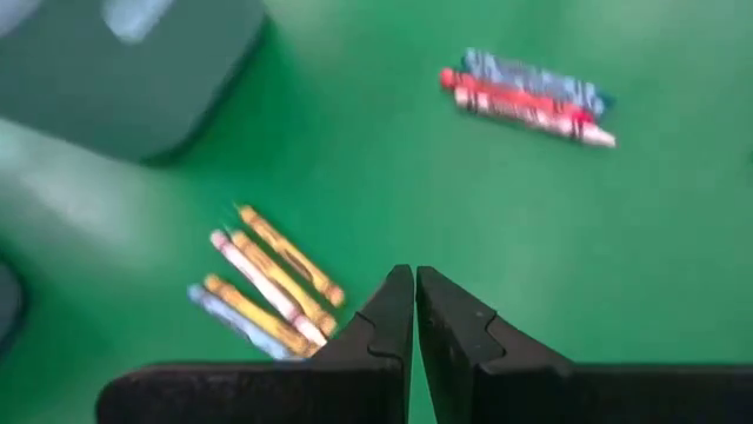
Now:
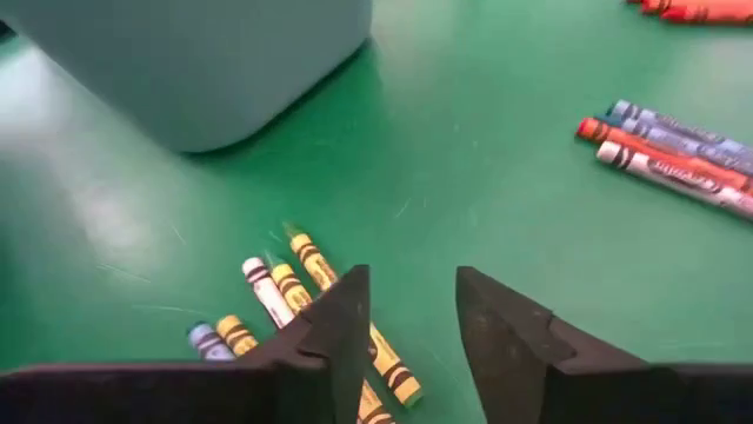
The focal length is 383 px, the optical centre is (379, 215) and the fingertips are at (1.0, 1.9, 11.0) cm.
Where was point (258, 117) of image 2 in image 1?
[191, 120]
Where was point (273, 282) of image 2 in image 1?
[236, 247]
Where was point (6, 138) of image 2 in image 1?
out of view
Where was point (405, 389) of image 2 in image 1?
[333, 296]
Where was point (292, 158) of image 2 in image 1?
[227, 147]
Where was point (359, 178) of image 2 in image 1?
[283, 154]
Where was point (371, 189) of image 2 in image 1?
[294, 162]
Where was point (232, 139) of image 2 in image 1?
[173, 142]
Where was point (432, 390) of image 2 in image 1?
[352, 293]
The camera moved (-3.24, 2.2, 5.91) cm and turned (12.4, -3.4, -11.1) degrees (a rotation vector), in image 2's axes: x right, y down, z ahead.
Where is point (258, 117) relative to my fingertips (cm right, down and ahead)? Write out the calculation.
Same point in image 1: (191, 120)
Lens distortion: small
Without the rotation = (191, 120) rotated by (-12.4, 3.4, 11.1) degrees = (237, 176)
Parallax in y = 176 - 117 = 59 px
Pixels from centre = 176 - 215 = -39 px
Depth = (focal length * move down - pixels from centre * move ahead) / parallax = (383 * 2.2 - (-39) * 5.91) / 59 = (842.6 - (-230.49)) / 59 = 1073.09 / 59 = 18.2 cm
Right of the camera = (x - centre x) * depth / focal length = (258 - 379) * 18.2 / 383 = -5.7 cm
Down from the camera = (y - centre y) * depth / focal length = (117 - 215) * 18.2 / 383 = -4.7 cm
Offset = (right, down, depth) - fingertips = (-5.7, -4.7, 18.2) - (1.0, 1.9, 11.0) = (-6.7, -6.6, 7.2) cm
Between the fingers? no
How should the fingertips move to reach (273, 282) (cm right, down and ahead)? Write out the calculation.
Same point in image 1: (236, 247)
Lens distortion: small
Without the rotation = (236, 247) rotated by (-12.4, 3.4, 11.1) degrees = (245, 304)
Parallax in x = 245 - 273 = -28 px
Pixels from centre = 245 - 379 = -134 px
Depth = (focal length * move right - pixels from centre * move ahead) / parallax = (383 * (-3.24) - (-134) * 5.91) / (-28) = (-1240.92 - (-791.94)) / (-28) = -448.98 / (-28) = 16.0 cm
Right of the camera = (x - centre x) * depth / focal length = (273 - 379) * 16.0 / 383 = -4.4 cm
Down from the camera = (y - centre y) * depth / focal length = (282 - 215) * 16.0 / 383 = 2.8 cm
Offset = (right, down, depth) - fingertips = (-4.4, 2.8, 16.0) - (1.0, 1.9, 11.0) = (-5.4, 0.9, 5.0) cm
Between the fingers? no
